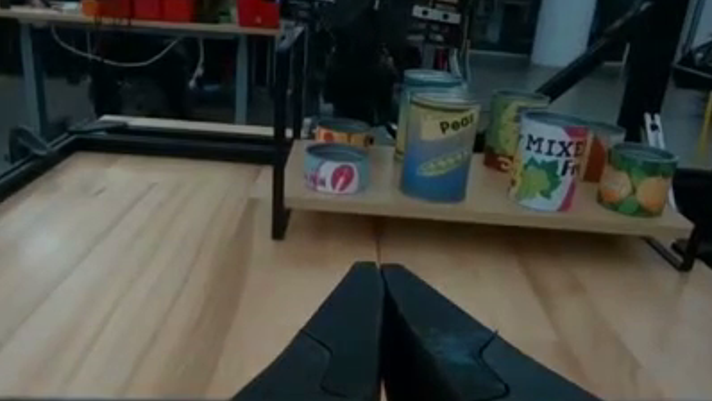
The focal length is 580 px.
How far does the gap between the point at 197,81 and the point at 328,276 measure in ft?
10.632

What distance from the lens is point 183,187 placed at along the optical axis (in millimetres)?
661

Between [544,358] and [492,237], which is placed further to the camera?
[492,237]

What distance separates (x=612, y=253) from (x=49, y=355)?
0.515m

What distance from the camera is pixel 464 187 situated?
572mm

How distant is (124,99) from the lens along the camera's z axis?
3.539 meters

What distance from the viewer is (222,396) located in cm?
35.6

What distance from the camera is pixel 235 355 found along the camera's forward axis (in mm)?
394

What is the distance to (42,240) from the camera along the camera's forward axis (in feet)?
1.696

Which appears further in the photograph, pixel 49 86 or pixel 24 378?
pixel 49 86

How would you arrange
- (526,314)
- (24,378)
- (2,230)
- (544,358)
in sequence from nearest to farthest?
1. (24,378)
2. (544,358)
3. (526,314)
4. (2,230)

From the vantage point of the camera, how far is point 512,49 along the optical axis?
517.6 cm

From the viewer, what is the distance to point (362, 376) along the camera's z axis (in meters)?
0.064

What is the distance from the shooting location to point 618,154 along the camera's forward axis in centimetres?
57.3

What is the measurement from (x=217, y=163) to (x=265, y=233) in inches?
8.61

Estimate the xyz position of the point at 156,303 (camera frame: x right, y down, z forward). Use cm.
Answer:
(-15.4, 7.9, 44.0)

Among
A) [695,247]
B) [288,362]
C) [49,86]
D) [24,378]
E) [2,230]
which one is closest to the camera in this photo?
[288,362]

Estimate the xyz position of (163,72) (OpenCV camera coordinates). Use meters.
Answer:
(-1.131, -0.750, 3.352)

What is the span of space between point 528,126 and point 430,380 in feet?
1.693

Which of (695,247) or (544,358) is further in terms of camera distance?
(695,247)

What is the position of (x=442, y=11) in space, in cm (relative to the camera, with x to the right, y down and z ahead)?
(8.5, -18.5, 57.0)

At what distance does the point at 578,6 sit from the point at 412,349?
5560 mm
